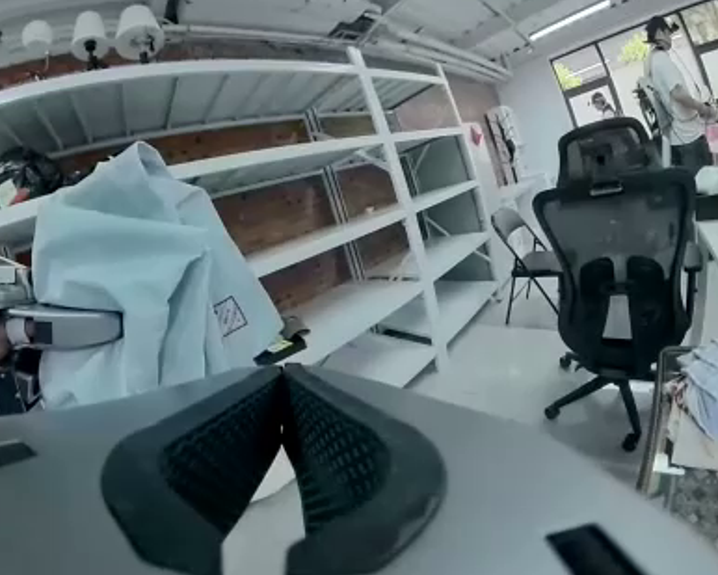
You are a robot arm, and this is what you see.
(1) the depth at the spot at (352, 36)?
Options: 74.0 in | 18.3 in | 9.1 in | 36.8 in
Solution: 74.0 in
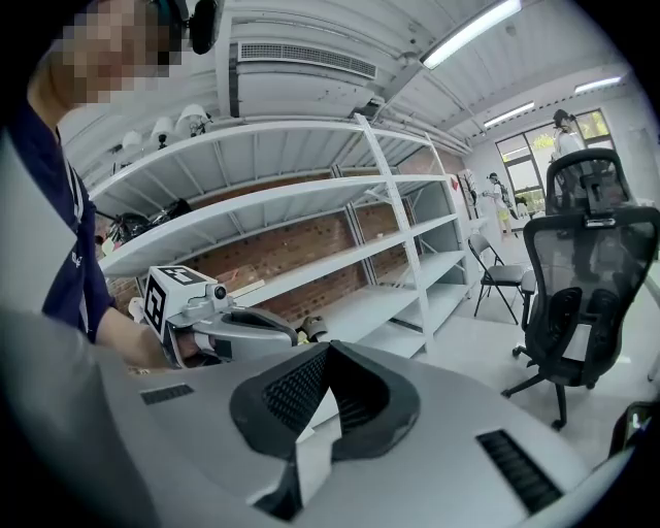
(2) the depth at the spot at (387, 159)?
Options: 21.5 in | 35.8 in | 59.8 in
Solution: 59.8 in
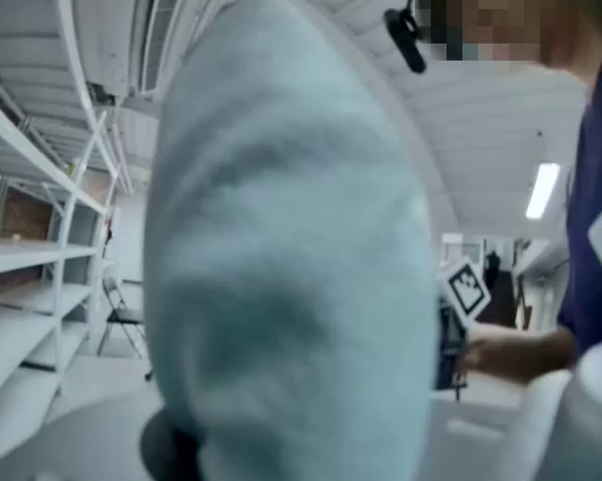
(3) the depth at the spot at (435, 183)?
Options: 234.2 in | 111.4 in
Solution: 111.4 in
